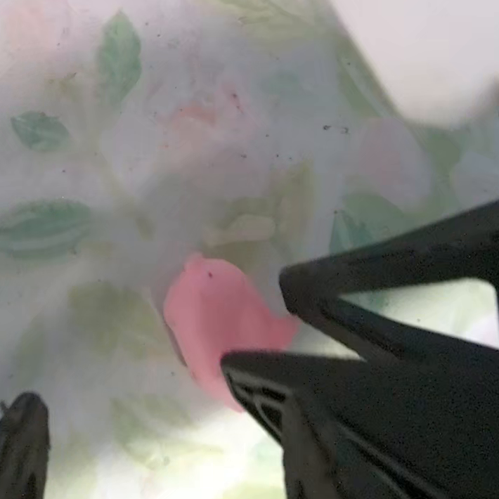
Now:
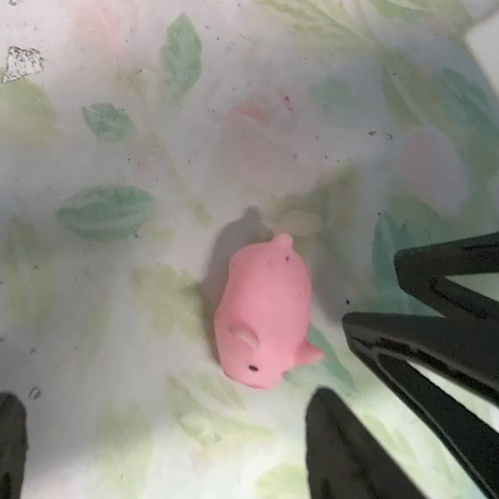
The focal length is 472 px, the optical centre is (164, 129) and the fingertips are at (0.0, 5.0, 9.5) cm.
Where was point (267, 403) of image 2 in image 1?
[219, 421]
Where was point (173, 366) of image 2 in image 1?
[118, 389]
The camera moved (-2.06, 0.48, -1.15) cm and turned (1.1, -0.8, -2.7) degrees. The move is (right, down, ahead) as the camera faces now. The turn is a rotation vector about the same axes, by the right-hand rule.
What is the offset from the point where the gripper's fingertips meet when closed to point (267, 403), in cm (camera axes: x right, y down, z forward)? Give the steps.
Match in image 1: (219, 421)
Lens distortion: small
Without the rotation = (219, 421) rotated by (-1.1, 0.8, 2.7) degrees = (212, 437)
Shift in x = 212 - 267 = -55 px
Pixels from centre = 212 - 164 = 48 px
Depth = (focal length × move right - pixels from centre × move ahead) / shift = (472 × (-2.06) - 48 × (-1.15)) / (-55) = (-972.32 - (-55.2)) / (-55) = -917.12 / (-55) = 16.7 cm
Right of the camera ≈ 3.7 cm
Down from the camera ≈ 9.0 cm
Offset = (right, down, depth) - fingertips = (3.7, 9.0, 16.7) - (0.0, 5.0, 9.5) = (3.7, 4.0, 7.2) cm
Would closing now pinch that exact spot? no
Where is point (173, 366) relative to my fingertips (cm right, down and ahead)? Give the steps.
Match in image 1: (118, 389)
Lens distortion: small
Without the rotation = (118, 389) rotated by (-1.1, 0.8, 2.7) degrees = (112, 398)
Shift in x = 112 - 173 = -61 px
Pixels from centre = 112 - 164 = -52 px
Depth = (focal length × move right - pixels from centre × move ahead) / shift = (472 × (-2.06) - (-52) × (-1.15)) / (-61) = (-972.32 - 59.8) / (-61) = -1032.12 / (-61) = 16.9 cm
Right of the camera ≈ 0.4 cm
Down from the camera ≈ 7.9 cm
Offset = (right, down, depth) - fingertips = (0.4, 7.9, 16.9) - (0.0, 5.0, 9.5) = (0.4, 2.9, 7.4) cm
Would closing now pinch that exact spot? no
